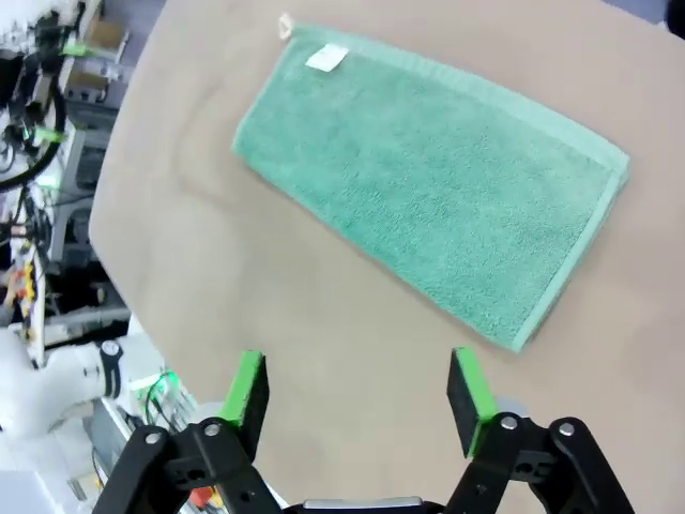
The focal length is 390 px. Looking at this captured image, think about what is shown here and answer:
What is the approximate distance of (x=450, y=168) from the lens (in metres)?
0.286

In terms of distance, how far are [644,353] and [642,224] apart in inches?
3.56

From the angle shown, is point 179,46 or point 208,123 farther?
point 179,46

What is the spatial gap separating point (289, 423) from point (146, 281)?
1.079 ft

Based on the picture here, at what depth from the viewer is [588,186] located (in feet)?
0.756

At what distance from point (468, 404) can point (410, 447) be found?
0.750 ft

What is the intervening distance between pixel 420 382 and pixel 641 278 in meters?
0.192

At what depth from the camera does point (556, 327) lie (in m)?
0.246

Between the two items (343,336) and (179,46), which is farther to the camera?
(179,46)

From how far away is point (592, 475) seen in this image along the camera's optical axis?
0.068 meters

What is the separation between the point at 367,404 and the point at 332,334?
2.82 inches

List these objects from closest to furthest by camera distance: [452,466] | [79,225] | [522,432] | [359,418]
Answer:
[522,432] < [452,466] < [359,418] < [79,225]

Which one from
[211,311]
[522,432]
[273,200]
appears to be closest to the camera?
[522,432]

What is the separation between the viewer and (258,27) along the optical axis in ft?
1.361

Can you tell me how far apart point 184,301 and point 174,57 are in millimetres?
388

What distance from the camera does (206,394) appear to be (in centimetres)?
46.3

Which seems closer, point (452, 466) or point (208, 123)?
point (452, 466)

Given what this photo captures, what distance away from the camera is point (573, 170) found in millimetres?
236

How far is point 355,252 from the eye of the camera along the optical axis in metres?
0.339

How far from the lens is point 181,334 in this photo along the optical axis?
49.1cm

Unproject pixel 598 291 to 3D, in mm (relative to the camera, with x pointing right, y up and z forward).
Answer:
(179, -21, 230)

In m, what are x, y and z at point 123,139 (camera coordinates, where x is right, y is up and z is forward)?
(-0.404, 0.224, 0.610)

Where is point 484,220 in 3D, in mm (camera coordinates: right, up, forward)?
(104, 31, 272)
